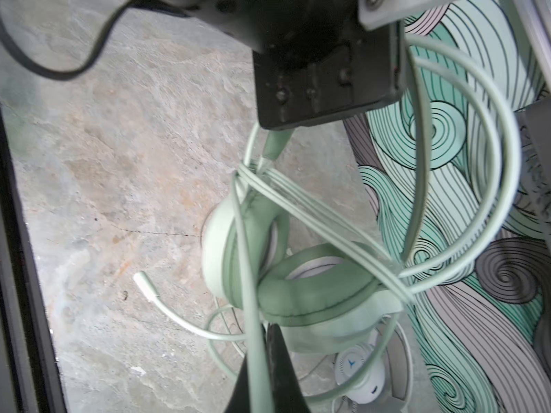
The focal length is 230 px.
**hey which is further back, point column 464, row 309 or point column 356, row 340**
Between point column 356, row 340 and point column 464, row 309, the one that lies farther from the camera is point column 464, row 309.

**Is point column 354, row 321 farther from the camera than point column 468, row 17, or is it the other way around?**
For point column 354, row 321 versus point column 468, row 17, the deeper object is point column 468, row 17.

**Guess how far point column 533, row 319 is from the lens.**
The camera sees point column 533, row 319 at a depth of 47.8 centimetres.

